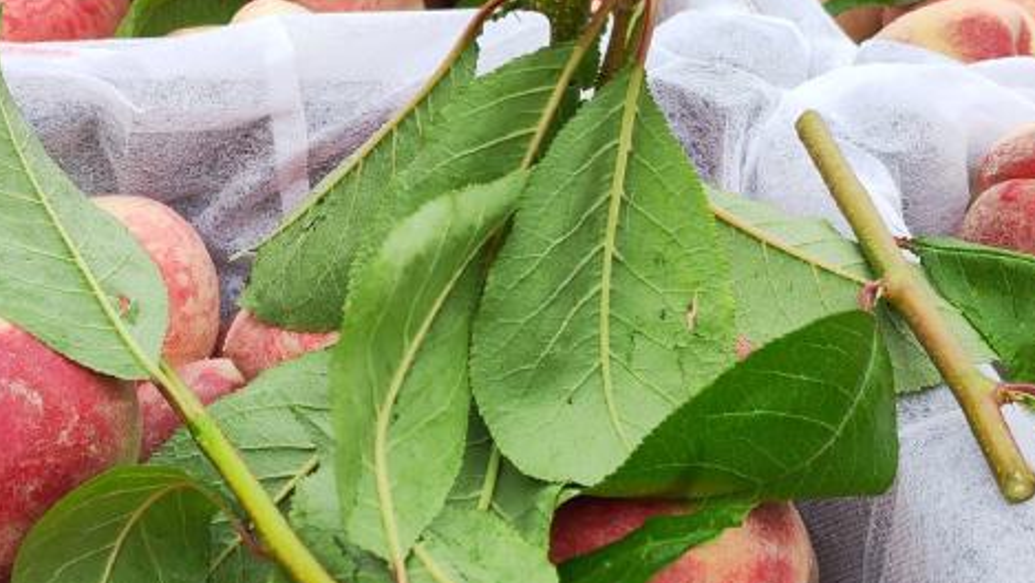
need width of the green leaf at (601, 294)
Measure in inches.

About 2 inches.

Before I go further, how long is the peach stem at (919, 314) (inches)?

About 4 inches.

At what distance from the camera does the peach stem at (919, 314) appear (inches)?

About 22 inches.

